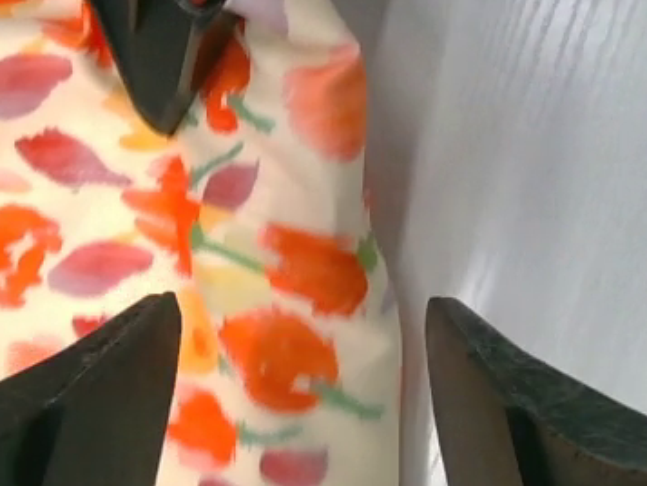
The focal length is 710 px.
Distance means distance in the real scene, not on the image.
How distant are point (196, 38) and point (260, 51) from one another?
16 mm

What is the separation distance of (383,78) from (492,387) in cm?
13.4

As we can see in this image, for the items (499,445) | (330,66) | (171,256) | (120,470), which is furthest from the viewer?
(171,256)

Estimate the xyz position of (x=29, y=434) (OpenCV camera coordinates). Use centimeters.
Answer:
(-3.3, 2.1, 7.9)

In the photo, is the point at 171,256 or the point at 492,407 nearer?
the point at 492,407

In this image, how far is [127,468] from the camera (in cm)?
11.4

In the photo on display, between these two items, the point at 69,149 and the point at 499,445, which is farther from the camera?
the point at 69,149

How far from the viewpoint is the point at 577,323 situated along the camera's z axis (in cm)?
19.7

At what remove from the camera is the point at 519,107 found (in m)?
0.196

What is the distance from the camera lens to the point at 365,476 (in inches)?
8.08

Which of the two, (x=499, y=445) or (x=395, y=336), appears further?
(x=395, y=336)

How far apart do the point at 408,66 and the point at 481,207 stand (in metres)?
0.046

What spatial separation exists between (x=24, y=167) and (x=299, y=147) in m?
0.110

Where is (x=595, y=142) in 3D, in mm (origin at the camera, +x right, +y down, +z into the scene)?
(73, -27, 190)

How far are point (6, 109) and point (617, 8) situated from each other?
19.3cm

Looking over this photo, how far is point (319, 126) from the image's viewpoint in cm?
17.8

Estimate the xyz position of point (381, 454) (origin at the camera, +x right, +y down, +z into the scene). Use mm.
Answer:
(17, 61, 206)

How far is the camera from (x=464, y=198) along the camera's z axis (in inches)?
8.06

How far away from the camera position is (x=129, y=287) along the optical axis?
23.0 centimetres

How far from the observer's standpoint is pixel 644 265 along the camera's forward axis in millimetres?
189

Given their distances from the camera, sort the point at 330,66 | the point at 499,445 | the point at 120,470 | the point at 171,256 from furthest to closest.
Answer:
the point at 171,256 → the point at 330,66 → the point at 120,470 → the point at 499,445

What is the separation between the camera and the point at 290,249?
0.627 ft

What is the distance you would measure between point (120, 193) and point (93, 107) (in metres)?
0.029
